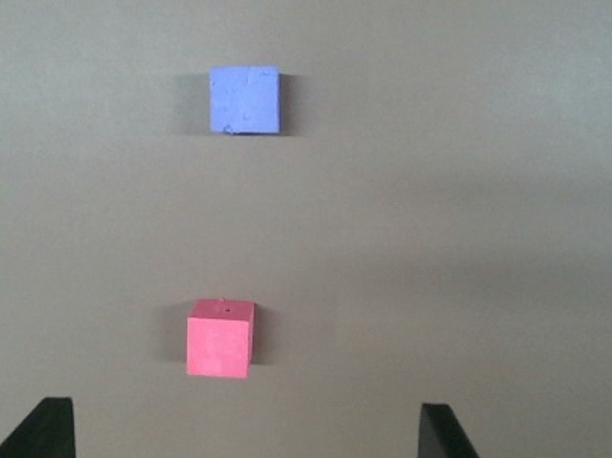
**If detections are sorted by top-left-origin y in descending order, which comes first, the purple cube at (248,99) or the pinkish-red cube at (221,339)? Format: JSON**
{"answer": "the pinkish-red cube"}

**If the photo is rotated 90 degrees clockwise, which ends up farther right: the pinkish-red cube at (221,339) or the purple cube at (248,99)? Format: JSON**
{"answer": "the purple cube"}

